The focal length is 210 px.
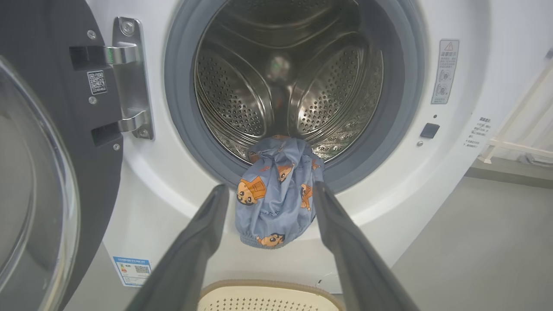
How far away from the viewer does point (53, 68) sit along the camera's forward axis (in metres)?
0.14

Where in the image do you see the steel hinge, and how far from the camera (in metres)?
(129, 78), 0.220 metres

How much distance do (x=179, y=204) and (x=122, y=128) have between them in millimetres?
144

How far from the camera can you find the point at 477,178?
114.5 cm

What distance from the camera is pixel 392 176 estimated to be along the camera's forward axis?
0.33 meters

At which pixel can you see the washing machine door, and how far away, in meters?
(101, 181), 0.211 meters

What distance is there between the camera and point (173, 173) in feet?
0.99

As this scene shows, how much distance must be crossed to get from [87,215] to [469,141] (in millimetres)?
479

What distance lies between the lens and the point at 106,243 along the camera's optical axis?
1.155 ft

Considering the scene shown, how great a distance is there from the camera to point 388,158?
319mm

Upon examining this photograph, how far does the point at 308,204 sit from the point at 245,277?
233 millimetres

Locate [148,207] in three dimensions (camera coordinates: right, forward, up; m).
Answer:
(-0.192, 0.310, -0.086)

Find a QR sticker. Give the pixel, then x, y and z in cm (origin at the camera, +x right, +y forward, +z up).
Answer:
(97, 82), at (-15.9, 18.0, 6.1)

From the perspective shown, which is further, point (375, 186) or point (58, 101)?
point (375, 186)

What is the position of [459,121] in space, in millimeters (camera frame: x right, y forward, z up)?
(249, 278, 39)

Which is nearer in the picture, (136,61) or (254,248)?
(136,61)

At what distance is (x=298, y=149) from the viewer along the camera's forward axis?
14.72 inches

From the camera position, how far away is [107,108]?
0.646 feet

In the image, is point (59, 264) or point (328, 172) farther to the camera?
point (328, 172)

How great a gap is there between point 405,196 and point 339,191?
0.11m
